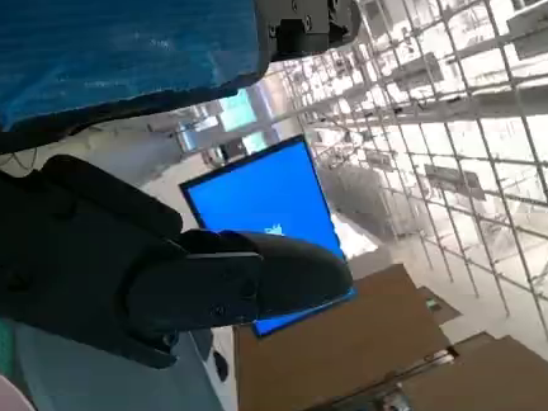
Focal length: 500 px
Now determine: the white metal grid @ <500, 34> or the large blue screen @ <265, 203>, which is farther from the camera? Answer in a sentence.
That's the white metal grid.

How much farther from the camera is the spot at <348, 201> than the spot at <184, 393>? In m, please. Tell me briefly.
Roughly 4.98 meters.

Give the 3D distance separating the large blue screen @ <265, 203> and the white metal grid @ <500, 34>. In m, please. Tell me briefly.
Best guess: 2.95 meters.

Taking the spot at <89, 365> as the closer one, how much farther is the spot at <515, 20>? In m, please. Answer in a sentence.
The gap is 2.24 meters.

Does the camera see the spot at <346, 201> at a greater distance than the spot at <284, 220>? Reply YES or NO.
YES

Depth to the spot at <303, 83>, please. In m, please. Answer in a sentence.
It's about 5.75 meters away.

